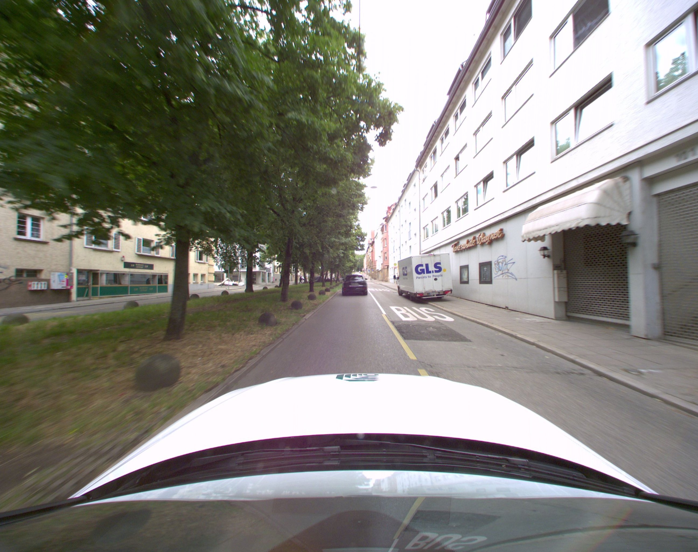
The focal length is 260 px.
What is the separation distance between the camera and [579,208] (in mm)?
6434

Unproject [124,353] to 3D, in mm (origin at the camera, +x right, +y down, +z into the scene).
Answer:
(-3742, 1275, 4262)

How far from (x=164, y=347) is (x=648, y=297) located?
10168mm

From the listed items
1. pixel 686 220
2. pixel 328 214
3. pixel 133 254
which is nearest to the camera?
pixel 686 220

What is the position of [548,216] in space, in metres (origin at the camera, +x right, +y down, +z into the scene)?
(5.59, -1.64, 7.52)

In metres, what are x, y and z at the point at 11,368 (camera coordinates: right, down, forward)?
(-4.71, 1.28, 3.60)

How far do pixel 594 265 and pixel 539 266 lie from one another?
5.05 ft

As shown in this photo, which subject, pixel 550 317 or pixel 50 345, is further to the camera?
pixel 550 317

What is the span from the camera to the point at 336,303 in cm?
1490

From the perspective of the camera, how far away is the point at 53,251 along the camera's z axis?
52.1ft

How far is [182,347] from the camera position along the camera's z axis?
190 inches

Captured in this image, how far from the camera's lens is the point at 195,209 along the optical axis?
418cm

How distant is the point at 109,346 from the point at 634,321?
10951 millimetres

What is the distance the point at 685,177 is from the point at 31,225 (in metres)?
27.0

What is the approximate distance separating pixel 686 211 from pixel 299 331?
30.1 feet

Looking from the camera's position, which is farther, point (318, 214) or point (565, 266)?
point (318, 214)

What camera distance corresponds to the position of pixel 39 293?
15.2 metres

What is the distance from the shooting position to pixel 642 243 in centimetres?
597

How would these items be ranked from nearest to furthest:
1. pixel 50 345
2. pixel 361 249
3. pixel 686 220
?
1. pixel 50 345
2. pixel 686 220
3. pixel 361 249

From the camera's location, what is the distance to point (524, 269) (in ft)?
32.8

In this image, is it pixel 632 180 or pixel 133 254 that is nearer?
pixel 632 180

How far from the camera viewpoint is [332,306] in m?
13.5

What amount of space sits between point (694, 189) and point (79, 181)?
35.5 feet
